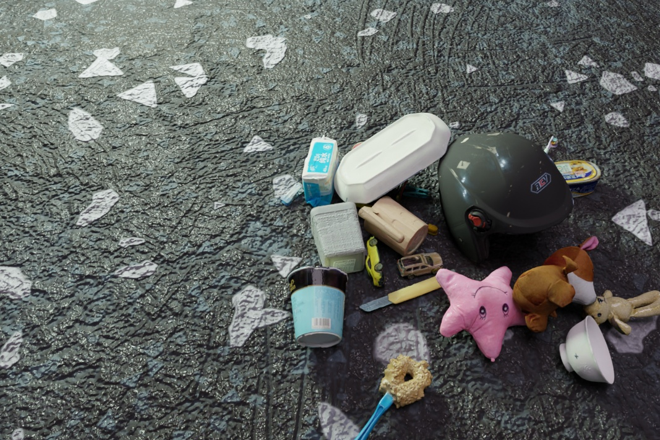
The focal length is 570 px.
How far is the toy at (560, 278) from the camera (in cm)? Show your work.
Opposite edges: (512, 290), (598, 243)
True size across the view ≈ 17.7 cm
Size in the image = √((598 − 512)² + (290 − 243)²) = 98 px
Distance = focal length × true size / size in the image = 570 × 17.7 / 98 = 102.9 cm
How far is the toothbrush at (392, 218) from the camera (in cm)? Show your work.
Opposite edges: (365, 206), (420, 245)
True size across the view ≈ 14.2 cm
Size in the image = √((420 − 365)² + (245 − 206)²) = 67 px
Distance = focal length × true size / size in the image = 570 × 14.2 / 67 = 120.8 cm
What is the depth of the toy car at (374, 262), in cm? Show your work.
Opposite edges: (370, 237), (378, 287)
True size across the view ≈ 9.9 cm
Size in the image = √((378 − 370)² + (287 − 237)²) = 51 px
Distance = focal length × true size / size in the image = 570 × 9.9 / 51 = 110.6 cm
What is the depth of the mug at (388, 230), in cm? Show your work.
Opposite edges: (363, 206), (419, 246)
True size across the view ≈ 13.6 cm
Size in the image = √((419 − 363)² + (246 − 206)²) = 69 px
Distance = focal length × true size / size in the image = 570 × 13.6 / 69 = 112.3 cm
